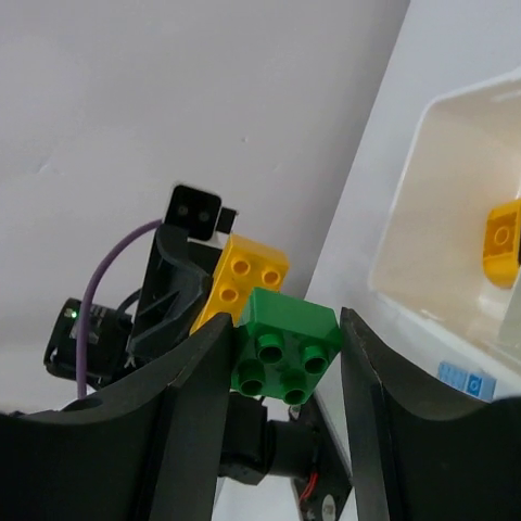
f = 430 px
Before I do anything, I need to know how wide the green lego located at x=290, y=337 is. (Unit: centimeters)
3.0 cm
